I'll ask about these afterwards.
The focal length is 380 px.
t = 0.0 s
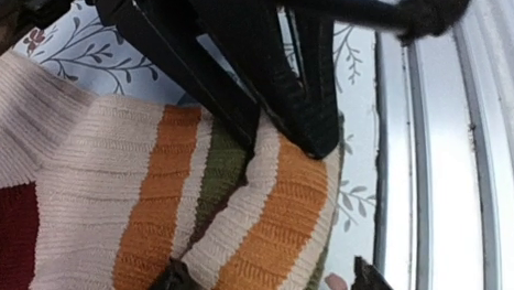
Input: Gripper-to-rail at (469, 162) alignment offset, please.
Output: Right: 0.084 m / up: 0.000 m.
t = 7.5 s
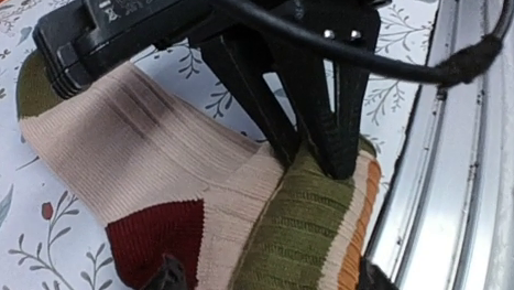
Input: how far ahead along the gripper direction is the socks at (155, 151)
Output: 0.100 m.
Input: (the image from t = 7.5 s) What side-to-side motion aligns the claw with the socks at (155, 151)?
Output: Left: 0.061 m.
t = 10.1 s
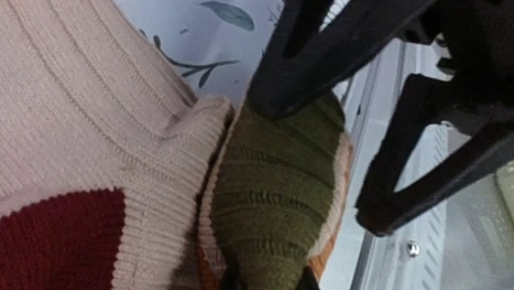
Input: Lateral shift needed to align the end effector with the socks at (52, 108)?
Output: Left: 0.056 m.
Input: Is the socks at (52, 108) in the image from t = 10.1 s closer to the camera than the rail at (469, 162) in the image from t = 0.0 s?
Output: Yes.
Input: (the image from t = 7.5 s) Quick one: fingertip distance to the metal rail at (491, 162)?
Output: 0.164 m.
